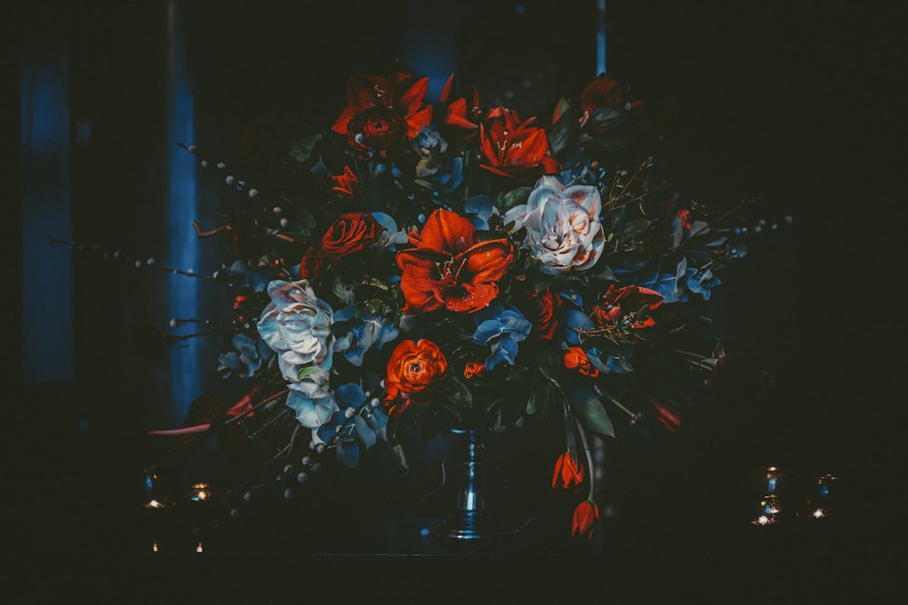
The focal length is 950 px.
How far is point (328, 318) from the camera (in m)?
1.085
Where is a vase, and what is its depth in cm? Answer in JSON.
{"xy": [468, 495], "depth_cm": 122.9}
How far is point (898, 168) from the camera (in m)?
1.495
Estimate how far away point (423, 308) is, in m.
1.064
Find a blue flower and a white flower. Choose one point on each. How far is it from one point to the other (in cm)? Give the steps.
Blue flower: at (500, 332), depth ≈ 106.4 cm
White flower: at (297, 328), depth ≈ 108.6 cm
Gap in the image plane ≈ 23.3 cm
Depth gap = 108.6 - 106.4 = 2.2 cm
Straight-line distance = sqrt(gap in the image plane^2 + depth gap^2) = sqrt(23.3^2 + 2.2^2) = 23.4 cm
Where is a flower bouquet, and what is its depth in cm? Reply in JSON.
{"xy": [456, 283], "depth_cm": 105.3}
